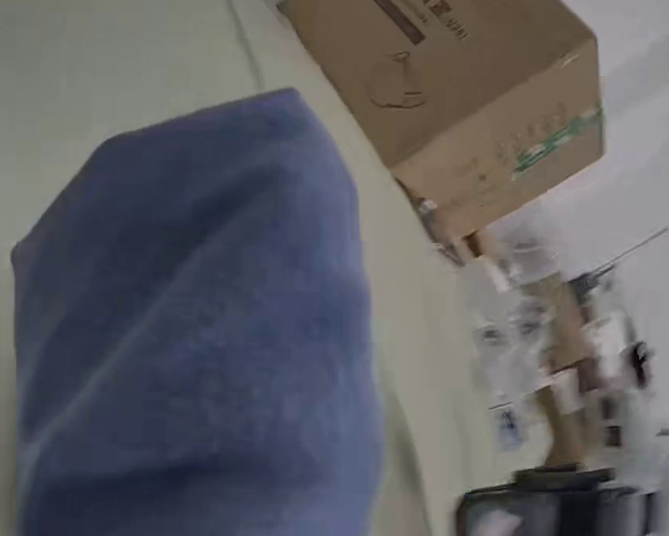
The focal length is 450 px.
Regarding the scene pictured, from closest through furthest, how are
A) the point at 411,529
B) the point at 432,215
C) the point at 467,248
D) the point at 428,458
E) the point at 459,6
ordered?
1. the point at 411,529
2. the point at 428,458
3. the point at 459,6
4. the point at 432,215
5. the point at 467,248

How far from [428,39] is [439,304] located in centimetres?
55.8

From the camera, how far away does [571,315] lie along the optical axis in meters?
1.715

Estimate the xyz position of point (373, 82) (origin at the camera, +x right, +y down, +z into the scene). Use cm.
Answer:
(9.8, -38.3, 91.0)

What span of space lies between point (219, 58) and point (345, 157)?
9.17 inches

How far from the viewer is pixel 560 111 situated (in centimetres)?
86.3

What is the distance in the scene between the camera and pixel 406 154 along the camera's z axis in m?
0.850

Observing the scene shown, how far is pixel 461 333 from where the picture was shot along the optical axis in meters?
0.675

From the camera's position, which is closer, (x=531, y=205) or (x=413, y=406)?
(x=413, y=406)

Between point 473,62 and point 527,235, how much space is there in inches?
31.77

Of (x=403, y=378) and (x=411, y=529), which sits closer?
(x=411, y=529)

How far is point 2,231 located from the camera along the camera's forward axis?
0.141 metres

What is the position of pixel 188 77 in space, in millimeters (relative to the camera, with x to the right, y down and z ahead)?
(-114, -169, 357)

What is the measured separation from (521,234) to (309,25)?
3.021 ft

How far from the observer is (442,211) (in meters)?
1.081

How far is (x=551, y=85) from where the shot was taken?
78.0 centimetres

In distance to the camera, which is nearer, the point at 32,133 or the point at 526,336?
the point at 32,133

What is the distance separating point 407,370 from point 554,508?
0.684 ft

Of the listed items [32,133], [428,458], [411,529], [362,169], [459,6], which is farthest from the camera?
[459,6]

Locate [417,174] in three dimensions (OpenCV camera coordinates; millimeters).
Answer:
(172, -186, 902)

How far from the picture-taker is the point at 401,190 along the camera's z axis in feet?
2.783

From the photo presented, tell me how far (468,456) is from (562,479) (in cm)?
24.5

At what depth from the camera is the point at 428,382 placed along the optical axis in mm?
445
